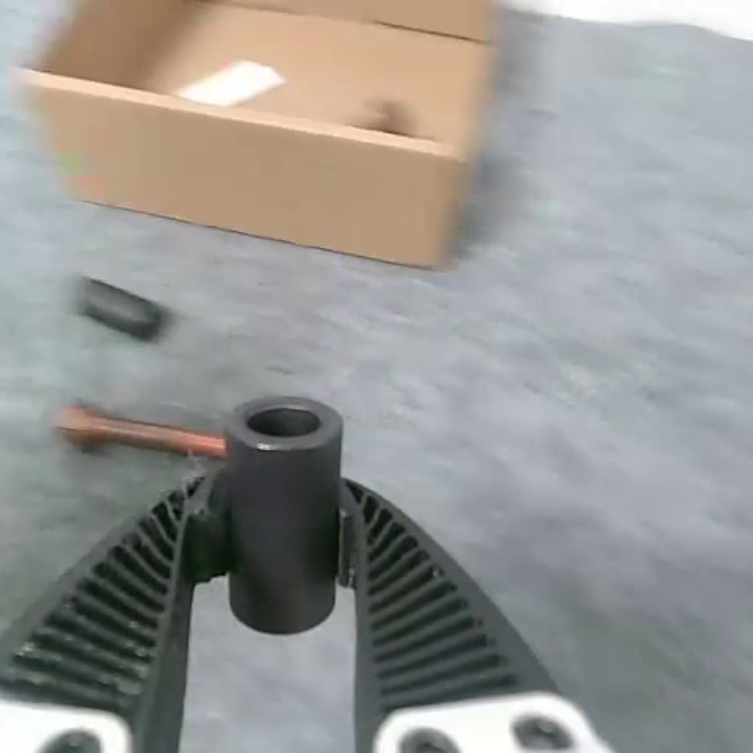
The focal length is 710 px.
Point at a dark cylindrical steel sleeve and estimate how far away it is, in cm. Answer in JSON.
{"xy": [305, 458], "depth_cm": 11.1}
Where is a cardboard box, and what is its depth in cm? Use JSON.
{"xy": [281, 163], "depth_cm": 29.9}
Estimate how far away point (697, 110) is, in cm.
39.0
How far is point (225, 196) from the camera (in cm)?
32.6
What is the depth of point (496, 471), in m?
0.272
